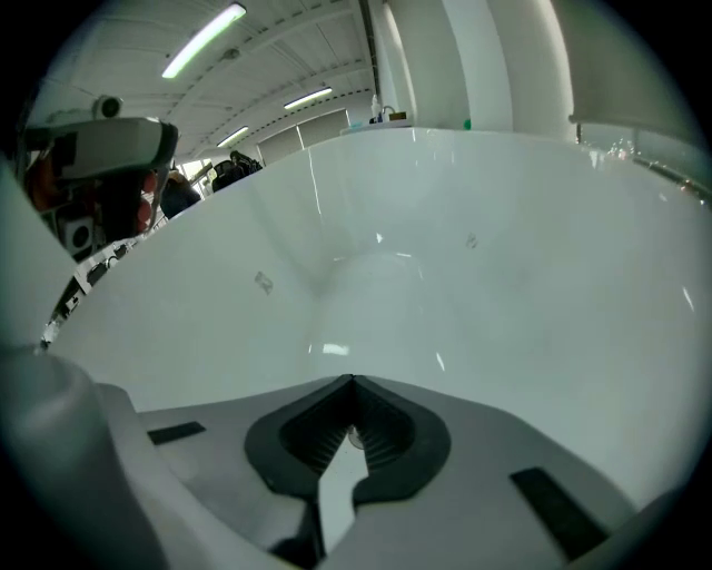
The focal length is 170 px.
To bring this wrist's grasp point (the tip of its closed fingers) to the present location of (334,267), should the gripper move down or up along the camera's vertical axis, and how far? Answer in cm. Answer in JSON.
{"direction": "up", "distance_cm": 15.3}

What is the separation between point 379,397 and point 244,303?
0.38 meters

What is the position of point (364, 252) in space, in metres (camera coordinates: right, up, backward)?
(0.036, 0.173, -0.738)

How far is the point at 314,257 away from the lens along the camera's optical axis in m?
0.67

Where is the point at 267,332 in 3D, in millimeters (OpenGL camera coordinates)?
(-216, -101, -379)

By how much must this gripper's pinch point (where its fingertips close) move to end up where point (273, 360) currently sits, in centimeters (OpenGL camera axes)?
(-19.2, -11.3, -25.9)

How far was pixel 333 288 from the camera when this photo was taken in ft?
2.07

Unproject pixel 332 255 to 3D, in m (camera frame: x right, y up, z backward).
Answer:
(-0.107, 0.157, -0.733)

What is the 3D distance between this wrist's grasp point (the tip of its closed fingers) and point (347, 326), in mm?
405

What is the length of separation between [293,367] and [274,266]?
11.45 inches

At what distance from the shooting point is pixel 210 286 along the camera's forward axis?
276mm

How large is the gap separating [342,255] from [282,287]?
1.142 feet

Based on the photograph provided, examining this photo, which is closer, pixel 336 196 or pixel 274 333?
pixel 274 333

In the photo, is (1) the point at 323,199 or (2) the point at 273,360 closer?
(2) the point at 273,360

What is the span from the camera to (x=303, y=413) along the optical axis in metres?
0.06

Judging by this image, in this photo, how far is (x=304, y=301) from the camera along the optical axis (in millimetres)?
543

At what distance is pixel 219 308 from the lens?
11.17 inches

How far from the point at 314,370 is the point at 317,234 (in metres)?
0.52

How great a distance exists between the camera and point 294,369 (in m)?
0.41

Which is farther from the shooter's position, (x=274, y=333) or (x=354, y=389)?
(x=274, y=333)

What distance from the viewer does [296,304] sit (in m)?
0.51

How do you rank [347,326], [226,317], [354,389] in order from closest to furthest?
[354,389] → [226,317] → [347,326]

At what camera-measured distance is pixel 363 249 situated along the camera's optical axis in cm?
73.4

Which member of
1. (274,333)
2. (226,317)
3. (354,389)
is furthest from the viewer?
(274,333)

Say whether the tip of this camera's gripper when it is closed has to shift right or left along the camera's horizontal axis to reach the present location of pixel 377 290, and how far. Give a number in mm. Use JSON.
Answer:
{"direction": "right", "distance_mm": 82}

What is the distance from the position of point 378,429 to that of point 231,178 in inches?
95.87

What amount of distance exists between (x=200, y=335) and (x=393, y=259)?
2.127 feet
